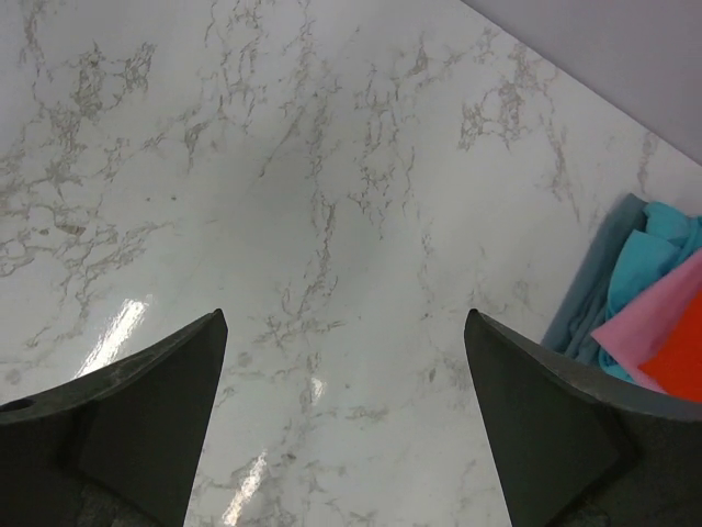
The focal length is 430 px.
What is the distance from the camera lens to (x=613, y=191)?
445 mm

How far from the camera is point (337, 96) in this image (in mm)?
418

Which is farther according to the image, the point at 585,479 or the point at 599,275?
the point at 599,275

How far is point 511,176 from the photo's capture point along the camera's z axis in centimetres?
43.3

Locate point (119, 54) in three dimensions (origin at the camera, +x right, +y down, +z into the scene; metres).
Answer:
(-0.215, -0.196, 0.397)

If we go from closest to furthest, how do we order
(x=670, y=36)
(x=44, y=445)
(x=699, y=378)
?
(x=44, y=445), (x=699, y=378), (x=670, y=36)

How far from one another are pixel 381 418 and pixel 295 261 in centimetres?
16.6

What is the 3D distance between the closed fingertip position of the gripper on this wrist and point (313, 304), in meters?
0.252

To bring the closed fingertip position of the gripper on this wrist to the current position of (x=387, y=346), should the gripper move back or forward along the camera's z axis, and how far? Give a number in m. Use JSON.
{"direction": "forward", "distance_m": 0.255}

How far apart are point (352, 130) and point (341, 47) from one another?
3.35 inches

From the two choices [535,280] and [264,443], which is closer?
[264,443]

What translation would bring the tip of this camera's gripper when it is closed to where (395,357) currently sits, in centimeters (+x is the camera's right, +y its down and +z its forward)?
(4.6, 6.6, 25.5)

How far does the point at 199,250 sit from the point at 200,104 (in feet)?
0.454

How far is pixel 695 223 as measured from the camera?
0.403m

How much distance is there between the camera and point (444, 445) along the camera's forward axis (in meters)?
0.402

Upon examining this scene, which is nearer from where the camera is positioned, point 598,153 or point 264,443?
point 264,443

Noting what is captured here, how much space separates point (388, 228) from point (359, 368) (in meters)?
0.134

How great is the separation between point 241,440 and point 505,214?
33.0 centimetres

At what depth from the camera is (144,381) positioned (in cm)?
9.2

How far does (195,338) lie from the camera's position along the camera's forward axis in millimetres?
123

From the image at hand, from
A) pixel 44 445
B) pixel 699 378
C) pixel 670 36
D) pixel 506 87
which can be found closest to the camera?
pixel 44 445

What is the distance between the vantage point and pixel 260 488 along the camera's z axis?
38.0 centimetres

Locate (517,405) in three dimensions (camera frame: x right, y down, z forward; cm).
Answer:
(4.2, 3.5, 10.6)

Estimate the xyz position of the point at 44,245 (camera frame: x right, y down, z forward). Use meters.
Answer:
(-0.270, -0.017, 0.375)

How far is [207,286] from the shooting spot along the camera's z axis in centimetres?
38.9

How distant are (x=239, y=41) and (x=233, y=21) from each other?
21 millimetres

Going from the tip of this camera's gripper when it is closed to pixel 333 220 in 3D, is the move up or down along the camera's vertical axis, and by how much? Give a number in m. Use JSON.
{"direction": "up", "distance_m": 0.063}
